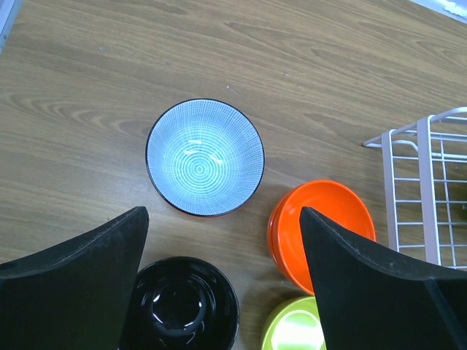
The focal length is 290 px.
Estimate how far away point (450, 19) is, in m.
0.45
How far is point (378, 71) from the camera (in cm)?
40.6
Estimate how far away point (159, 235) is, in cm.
31.9
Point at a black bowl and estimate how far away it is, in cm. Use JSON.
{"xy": [184, 304], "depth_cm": 29.9}
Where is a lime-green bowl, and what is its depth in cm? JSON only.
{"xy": [292, 326], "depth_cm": 32.5}
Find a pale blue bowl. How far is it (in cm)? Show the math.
Position in the image: (205, 152)
Edge pixels: (146, 157), (263, 157)
Size in the image = 263 - 146 = 117 px
Physical size ≈ 11.1 cm
Depth = focal length · physical size / size in the image = 290 · 11.1 / 117 = 27.5 cm
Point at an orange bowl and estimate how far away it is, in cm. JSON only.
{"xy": [330, 197], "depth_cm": 30.0}
